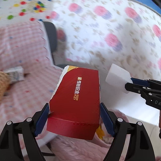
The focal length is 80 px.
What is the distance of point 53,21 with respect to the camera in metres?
0.603

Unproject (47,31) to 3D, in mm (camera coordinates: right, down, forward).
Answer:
(-218, -343, 408)

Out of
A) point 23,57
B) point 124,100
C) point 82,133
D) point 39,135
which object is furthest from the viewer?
point 124,100

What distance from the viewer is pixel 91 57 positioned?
0.644 metres

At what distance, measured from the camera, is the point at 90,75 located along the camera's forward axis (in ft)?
0.521

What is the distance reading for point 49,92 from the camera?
265mm

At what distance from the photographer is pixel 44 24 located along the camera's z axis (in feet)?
1.243

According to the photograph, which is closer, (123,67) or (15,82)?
(15,82)

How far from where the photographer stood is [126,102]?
658 mm

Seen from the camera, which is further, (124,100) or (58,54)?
(58,54)

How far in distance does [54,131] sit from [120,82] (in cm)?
16.6

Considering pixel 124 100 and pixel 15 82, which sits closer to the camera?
pixel 15 82

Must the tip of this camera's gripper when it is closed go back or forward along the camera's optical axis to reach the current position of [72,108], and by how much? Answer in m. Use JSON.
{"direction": "back", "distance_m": 0.024}

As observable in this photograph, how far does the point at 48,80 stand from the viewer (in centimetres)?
33.9

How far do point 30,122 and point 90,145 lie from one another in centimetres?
26.0

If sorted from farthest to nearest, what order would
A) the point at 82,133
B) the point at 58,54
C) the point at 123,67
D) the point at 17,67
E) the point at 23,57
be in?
the point at 58,54, the point at 123,67, the point at 23,57, the point at 17,67, the point at 82,133

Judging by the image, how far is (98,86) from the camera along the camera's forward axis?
0.140m

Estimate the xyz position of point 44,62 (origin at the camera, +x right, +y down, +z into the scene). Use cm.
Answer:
(-23.5, -12.3, 46.1)

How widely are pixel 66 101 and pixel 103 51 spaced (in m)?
0.571

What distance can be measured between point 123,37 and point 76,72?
53.8 cm

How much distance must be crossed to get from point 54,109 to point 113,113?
82 millimetres

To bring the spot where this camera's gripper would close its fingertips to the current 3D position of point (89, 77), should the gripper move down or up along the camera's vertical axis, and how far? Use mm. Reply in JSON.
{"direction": "up", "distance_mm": 48}

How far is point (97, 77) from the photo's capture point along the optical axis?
15.8 centimetres

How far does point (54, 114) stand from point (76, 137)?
0.050 metres

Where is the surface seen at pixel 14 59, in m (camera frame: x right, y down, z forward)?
(-0.350, -0.123, 0.287)

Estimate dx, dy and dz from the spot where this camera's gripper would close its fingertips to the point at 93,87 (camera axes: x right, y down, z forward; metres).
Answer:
(0.035, -0.029, 0.008)

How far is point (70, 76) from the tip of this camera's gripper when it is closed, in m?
0.054
